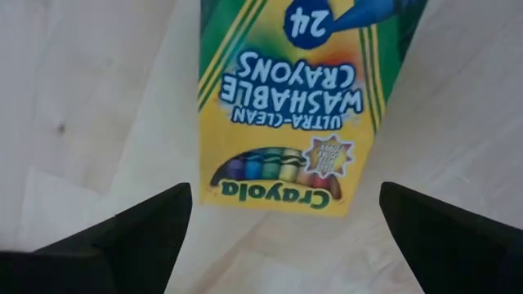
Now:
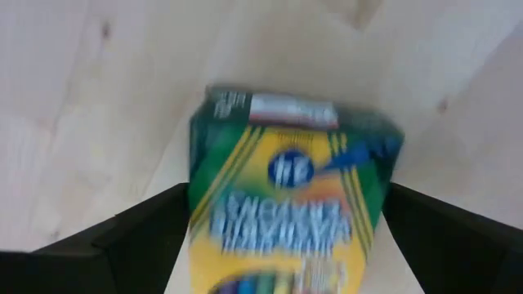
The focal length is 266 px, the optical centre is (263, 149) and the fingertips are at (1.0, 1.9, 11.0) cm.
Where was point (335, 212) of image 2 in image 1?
[349, 82]
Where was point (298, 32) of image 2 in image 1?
out of view
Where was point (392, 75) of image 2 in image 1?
out of view
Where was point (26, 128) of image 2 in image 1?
out of view
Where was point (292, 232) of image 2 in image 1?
[302, 105]
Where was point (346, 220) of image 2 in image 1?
[359, 91]
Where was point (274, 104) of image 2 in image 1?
out of view
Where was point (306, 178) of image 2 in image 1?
[323, 37]
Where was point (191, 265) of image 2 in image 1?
[200, 139]
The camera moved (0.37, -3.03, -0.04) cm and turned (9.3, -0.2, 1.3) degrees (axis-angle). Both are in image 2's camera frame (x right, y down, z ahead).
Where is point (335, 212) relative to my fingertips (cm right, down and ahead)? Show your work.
Match in image 1: (349, 82)
Lens distortion: small
With the camera's turn undone = (349, 82) rotated by (-9.3, 0.2, -1.3) degrees = (347, 125)
Shift in y = 125 - 212 = -87 px
Pixels from centre = 125 - 149 = -24 px
Depth = (focal length · move down - pixels from centre · move ahead) / shift = (266 · (-3.03) - (-24) · (-0.04)) / (-87) = (-805.98 - 0.96) / (-87) = -806.94 / (-87) = 9.3 cm
Right of the camera = (x - centre x) · depth / focal length = (335 - 263) · 9.3 / 266 = 2.5 cm
Down from the camera = (y - centre y) · depth / focal length = (212 - 149) · 9.3 / 266 = 2.2 cm
Offset = (right, down, depth) - fingertips = (2.5, 2.2, 9.3) - (1.0, 1.9, 11.0) = (1.5, 0.3, -1.7) cm
Between the fingers? yes
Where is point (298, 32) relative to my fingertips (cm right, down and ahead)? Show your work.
Match in image 1: out of view, so can't triangulate
Depth by eye ≈ 9.6 cm
Right of the camera = (x - centre x) · depth / focal length = (298 - 263) · 9.6 / 266 = 1.3 cm
Down from the camera = (y - centre y) · depth / focal length = (32 - 149) · 9.6 / 266 = -4.2 cm
Offset = (right, down, depth) - fingertips = (1.3, -4.2, 9.6) - (1.0, 1.9, 11.0) = (0.3, -6.1, -1.4) cm
Between the fingers? no
